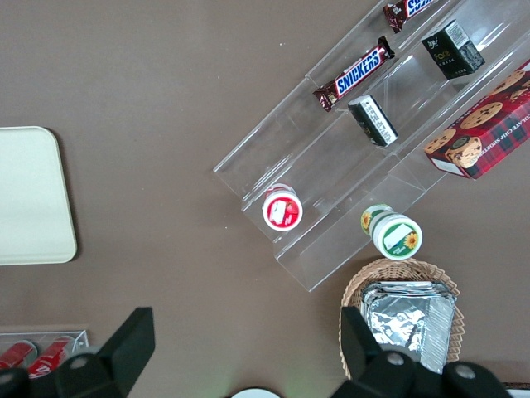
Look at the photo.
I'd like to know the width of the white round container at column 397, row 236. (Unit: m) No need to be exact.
0.05

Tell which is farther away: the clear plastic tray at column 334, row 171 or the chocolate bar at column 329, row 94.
clear plastic tray

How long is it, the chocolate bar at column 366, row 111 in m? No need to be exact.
0.07

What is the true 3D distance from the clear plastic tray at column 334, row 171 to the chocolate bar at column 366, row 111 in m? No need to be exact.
0.21

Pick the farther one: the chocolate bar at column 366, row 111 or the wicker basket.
wicker basket

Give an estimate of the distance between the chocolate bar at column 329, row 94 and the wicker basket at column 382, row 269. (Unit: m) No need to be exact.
0.34

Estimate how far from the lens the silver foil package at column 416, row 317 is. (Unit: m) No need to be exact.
0.58

